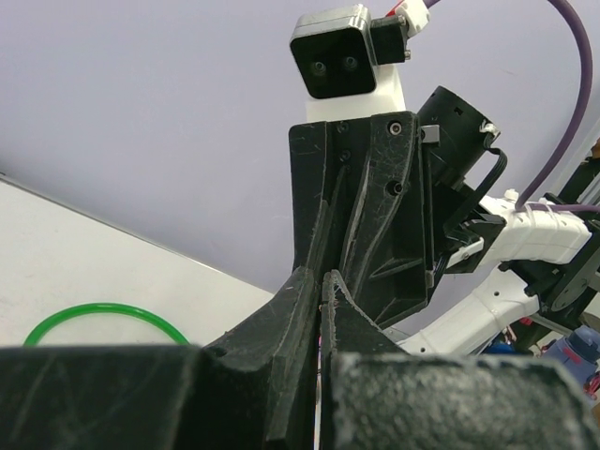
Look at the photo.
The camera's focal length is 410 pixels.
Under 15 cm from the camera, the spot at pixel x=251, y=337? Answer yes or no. yes
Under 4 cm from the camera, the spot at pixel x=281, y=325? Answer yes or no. no
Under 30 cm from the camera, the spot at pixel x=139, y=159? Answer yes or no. no
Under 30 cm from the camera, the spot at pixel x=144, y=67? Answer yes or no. no
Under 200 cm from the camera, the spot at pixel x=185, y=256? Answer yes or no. yes
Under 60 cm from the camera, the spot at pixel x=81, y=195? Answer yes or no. no
